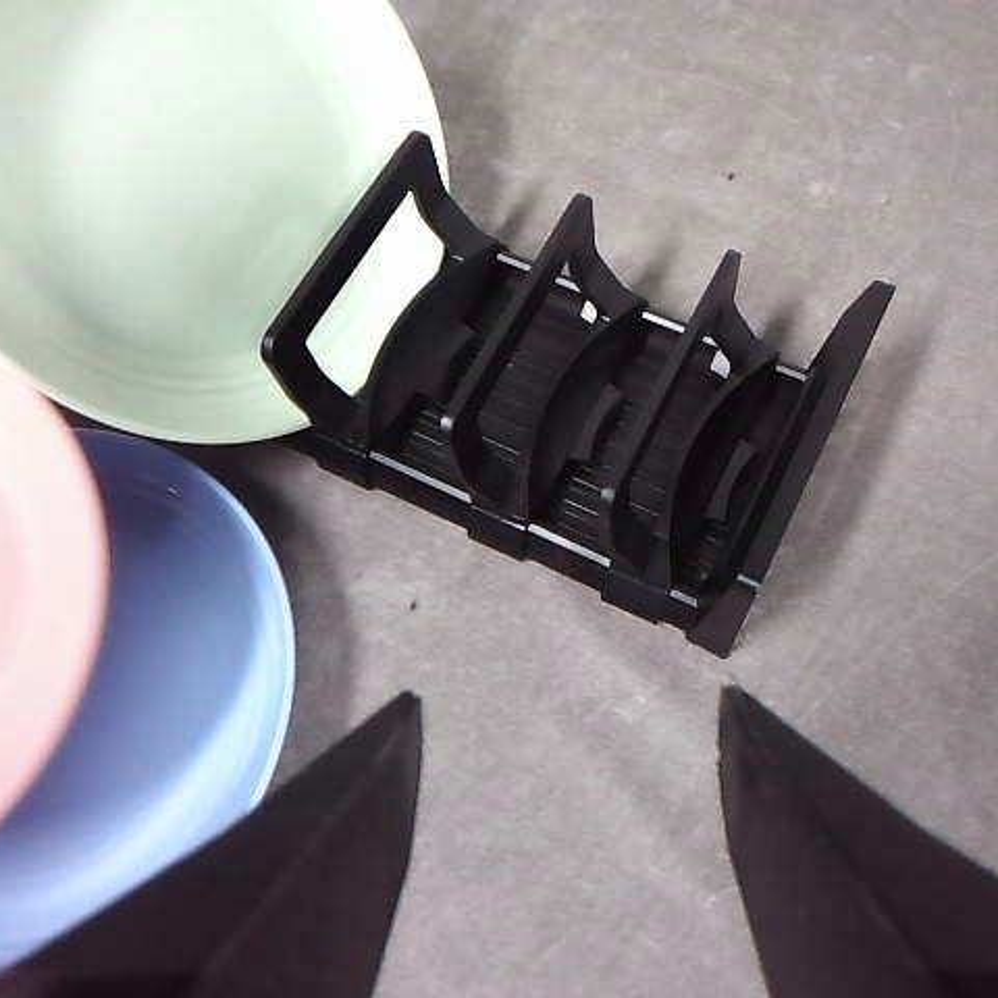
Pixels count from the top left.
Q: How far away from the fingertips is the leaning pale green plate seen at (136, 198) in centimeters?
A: 29.1
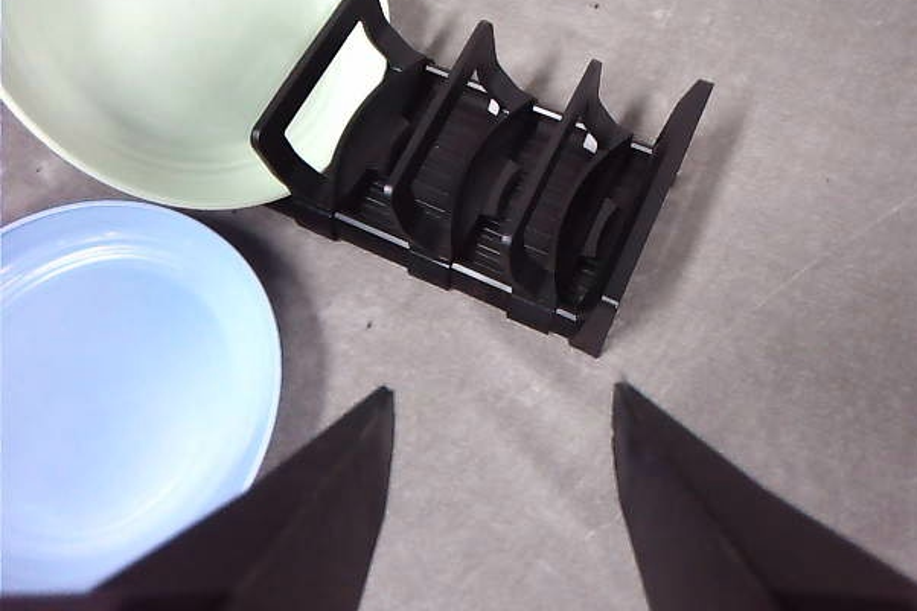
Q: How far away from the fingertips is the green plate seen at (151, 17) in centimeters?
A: 29.8
